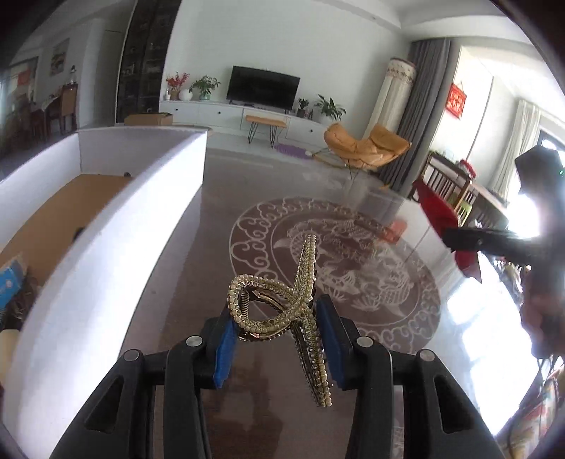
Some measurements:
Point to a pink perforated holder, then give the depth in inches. I don't see the pink perforated holder anywhere in the frame.
